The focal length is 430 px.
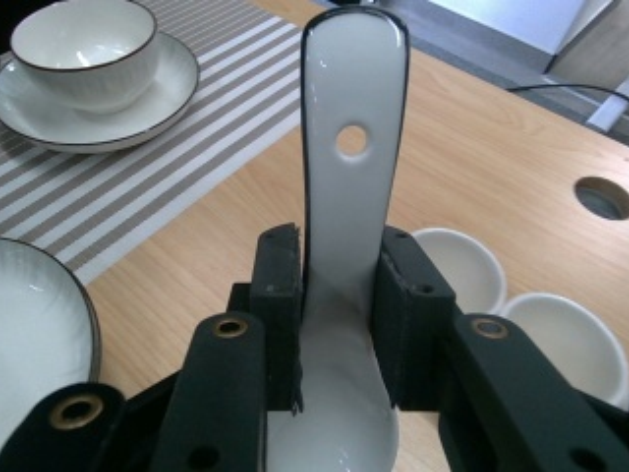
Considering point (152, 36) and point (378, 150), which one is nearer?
point (378, 150)

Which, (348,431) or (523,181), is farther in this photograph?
(523,181)

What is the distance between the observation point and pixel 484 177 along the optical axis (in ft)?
1.24

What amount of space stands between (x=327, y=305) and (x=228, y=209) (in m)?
0.25

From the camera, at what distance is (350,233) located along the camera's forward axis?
0.09 meters

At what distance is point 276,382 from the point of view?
0.08 m

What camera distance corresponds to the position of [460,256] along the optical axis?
258 mm

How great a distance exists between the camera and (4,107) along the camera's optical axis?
13.80 inches

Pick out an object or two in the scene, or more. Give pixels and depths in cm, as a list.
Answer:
- tabletop [506, 168]: 38.9 cm
- white spoon [350, 168]: 8.7 cm
- saucer [162, 101]: 39.7 cm

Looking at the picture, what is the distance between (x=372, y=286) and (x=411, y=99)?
0.39 metres

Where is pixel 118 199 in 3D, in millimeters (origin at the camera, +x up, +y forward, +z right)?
(29, 332, -156)

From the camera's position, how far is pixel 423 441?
0.25 meters

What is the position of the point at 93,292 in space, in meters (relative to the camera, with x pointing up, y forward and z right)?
(-0.038, 0.284, -0.151)

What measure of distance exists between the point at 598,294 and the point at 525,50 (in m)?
1.57

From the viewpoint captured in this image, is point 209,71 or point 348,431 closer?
point 348,431

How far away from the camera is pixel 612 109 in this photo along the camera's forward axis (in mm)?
1455

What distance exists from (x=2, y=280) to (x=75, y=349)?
0.07m

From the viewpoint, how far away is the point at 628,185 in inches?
15.29
